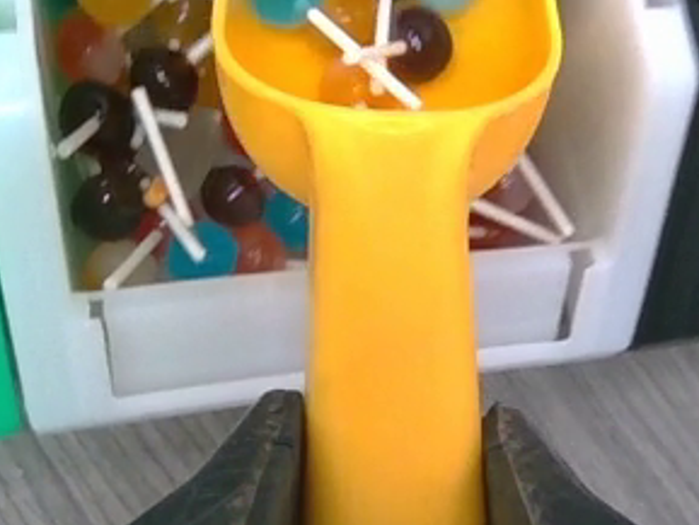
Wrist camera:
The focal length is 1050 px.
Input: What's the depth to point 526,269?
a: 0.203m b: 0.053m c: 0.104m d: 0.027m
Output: a: 0.203m
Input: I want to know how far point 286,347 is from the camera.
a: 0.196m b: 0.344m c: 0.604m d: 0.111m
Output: a: 0.196m
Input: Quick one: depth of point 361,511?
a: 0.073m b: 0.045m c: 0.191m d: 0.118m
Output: d: 0.118m
